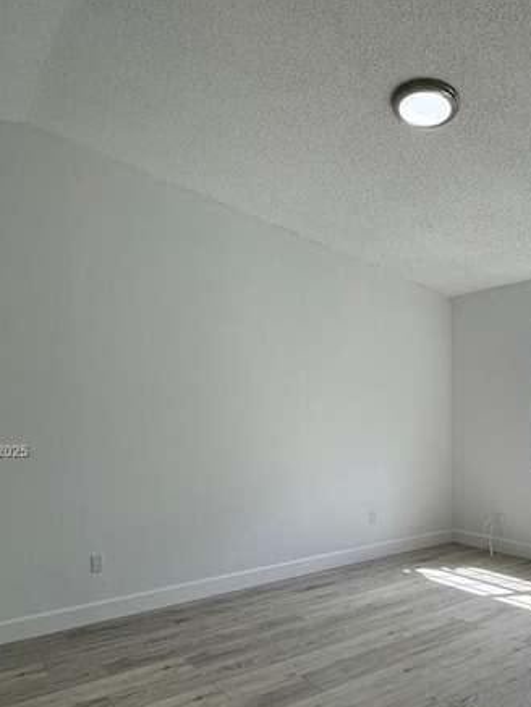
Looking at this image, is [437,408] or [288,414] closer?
[288,414]

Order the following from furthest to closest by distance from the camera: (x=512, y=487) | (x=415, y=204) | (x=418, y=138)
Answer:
1. (x=512, y=487)
2. (x=415, y=204)
3. (x=418, y=138)

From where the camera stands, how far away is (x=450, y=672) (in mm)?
2425

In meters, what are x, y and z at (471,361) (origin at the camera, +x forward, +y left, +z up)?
(5.01, -1.90, -0.10)

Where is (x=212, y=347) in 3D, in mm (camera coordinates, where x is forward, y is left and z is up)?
(4020, 334, 3)

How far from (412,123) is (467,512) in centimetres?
346

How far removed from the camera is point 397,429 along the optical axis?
4.81m

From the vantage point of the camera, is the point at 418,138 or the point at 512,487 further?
the point at 512,487

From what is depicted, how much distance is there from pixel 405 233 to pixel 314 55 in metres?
1.72

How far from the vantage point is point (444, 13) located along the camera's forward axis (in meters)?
2.35

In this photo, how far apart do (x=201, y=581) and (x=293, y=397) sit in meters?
1.50

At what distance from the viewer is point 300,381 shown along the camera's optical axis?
4.36m

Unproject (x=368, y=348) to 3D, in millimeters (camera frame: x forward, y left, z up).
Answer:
(4720, -881, 6)

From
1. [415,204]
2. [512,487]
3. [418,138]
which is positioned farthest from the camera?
[512,487]

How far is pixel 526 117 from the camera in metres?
2.76

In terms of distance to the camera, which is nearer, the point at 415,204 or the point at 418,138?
the point at 418,138

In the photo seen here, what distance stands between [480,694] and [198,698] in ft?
4.18

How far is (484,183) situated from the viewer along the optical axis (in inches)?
132

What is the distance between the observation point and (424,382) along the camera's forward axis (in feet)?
16.5

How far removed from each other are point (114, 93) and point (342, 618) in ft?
10.2

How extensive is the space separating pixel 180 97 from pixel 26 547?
256 centimetres

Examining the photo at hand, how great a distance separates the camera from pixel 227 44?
271 centimetres

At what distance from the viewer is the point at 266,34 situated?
2630mm
